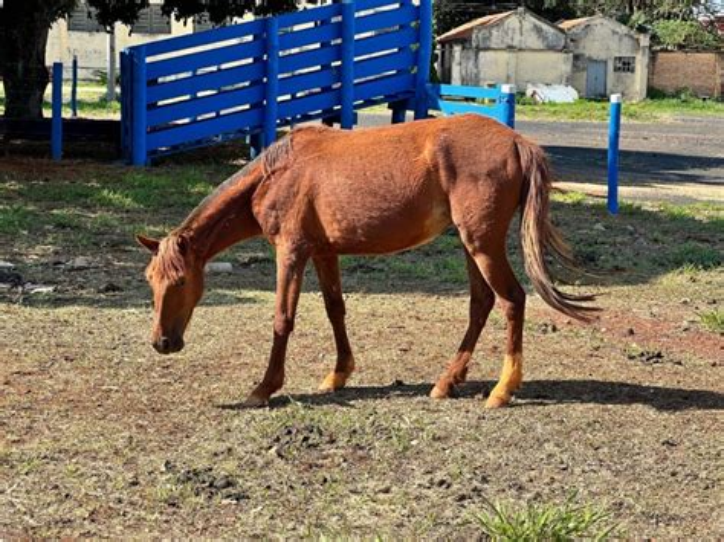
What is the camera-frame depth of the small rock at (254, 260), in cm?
1085.9
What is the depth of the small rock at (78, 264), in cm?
1030.1
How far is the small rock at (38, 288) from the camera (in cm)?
923.4
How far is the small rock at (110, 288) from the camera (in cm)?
937.5
